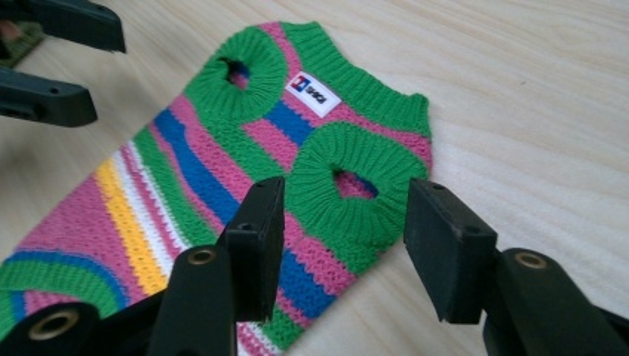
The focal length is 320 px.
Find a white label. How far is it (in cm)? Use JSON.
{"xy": [304, 86], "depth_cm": 17.3}
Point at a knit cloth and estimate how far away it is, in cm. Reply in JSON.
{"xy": [241, 132], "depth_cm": 18.2}
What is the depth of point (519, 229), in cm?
13.2
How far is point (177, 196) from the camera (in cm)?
18.2
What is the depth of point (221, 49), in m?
0.198
